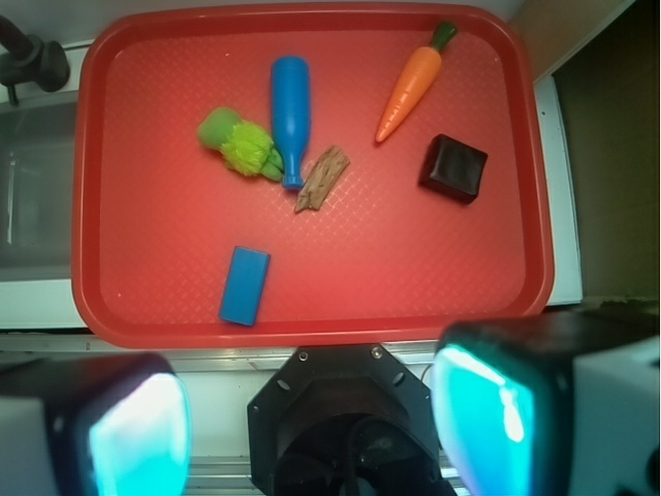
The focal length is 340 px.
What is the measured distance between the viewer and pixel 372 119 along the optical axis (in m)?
0.292

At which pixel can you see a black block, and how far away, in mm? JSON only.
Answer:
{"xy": [453, 168], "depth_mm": 269}

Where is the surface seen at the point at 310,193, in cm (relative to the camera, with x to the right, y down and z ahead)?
(-0.3, -4.8, 27.8)

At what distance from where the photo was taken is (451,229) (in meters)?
0.287

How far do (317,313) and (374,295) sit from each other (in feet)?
0.161

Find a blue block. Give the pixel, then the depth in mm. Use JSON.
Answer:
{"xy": [245, 286], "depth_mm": 265}

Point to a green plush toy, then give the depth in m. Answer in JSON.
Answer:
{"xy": [240, 145], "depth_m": 0.258}

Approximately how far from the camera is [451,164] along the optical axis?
269 mm

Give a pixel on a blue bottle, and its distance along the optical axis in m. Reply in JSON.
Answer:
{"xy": [291, 115], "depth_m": 0.267}

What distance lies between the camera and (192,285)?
277 mm

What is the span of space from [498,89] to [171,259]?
0.325m

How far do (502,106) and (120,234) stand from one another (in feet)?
1.157

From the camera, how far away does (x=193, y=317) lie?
275 mm

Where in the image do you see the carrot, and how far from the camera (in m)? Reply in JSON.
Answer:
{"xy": [412, 85], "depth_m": 0.279}

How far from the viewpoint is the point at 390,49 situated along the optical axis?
0.298 metres

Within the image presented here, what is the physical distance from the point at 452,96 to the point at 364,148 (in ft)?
0.314

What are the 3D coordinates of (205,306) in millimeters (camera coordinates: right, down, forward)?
(-88, 43, 276)

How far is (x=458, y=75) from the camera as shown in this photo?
11.74 inches

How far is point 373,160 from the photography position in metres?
0.289

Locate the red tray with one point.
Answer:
[311, 321]
